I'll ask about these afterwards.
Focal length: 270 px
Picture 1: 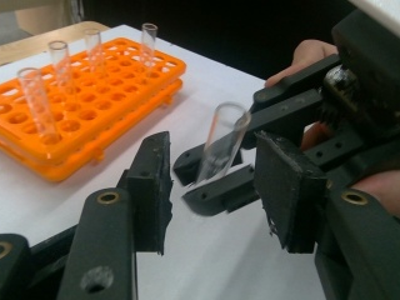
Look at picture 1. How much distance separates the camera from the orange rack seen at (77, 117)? 0.258 metres
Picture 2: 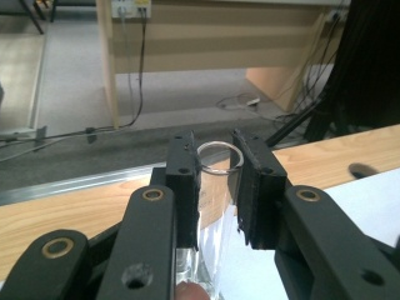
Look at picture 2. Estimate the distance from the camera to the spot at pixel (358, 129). 1.416 metres
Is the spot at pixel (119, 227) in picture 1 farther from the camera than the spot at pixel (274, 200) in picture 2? No
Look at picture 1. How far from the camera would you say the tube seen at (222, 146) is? 0.126 metres
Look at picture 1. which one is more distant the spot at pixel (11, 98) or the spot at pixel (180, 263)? The spot at pixel (11, 98)
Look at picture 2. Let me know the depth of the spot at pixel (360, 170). 0.413 metres
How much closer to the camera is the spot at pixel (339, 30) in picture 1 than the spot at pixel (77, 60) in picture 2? 2.138 metres
